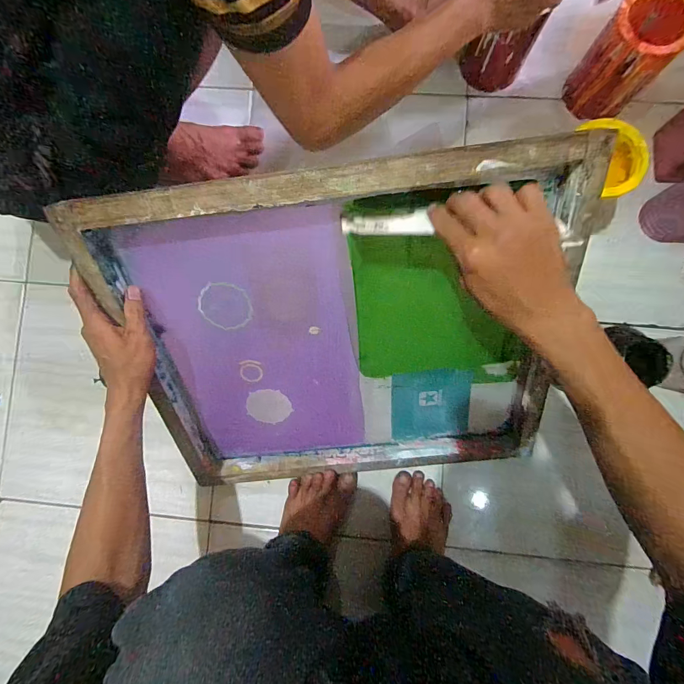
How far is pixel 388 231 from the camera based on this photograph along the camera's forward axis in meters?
0.330

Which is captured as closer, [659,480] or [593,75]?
[659,480]

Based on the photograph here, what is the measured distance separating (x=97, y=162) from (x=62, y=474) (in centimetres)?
61.6

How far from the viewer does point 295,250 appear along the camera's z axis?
417mm

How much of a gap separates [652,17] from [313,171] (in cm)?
57.8

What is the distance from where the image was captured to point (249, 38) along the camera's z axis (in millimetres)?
312

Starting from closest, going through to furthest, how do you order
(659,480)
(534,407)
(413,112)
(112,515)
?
1. (659,480)
2. (112,515)
3. (534,407)
4. (413,112)

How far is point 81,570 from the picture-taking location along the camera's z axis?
1.153 ft

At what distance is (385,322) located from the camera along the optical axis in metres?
0.463

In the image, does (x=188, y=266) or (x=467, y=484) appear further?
(x=467, y=484)

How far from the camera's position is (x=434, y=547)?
53.7 centimetres

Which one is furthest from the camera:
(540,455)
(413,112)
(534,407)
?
(413,112)

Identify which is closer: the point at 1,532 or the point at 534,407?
the point at 534,407

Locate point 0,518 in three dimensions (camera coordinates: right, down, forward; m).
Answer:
(-0.610, 0.316, 0.614)

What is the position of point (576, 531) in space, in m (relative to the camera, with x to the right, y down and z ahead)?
(0.380, 0.308, 0.553)

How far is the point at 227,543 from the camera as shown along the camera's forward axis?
589mm

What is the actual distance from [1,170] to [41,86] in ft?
0.395

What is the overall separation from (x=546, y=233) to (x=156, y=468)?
66.2cm

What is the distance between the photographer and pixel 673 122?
21.73 inches

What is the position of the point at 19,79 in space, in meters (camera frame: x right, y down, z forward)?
(-0.319, -0.259, 0.339)

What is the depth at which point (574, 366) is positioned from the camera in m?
0.281

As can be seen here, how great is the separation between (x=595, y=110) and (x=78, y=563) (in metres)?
0.952

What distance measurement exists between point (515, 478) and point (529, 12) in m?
0.679
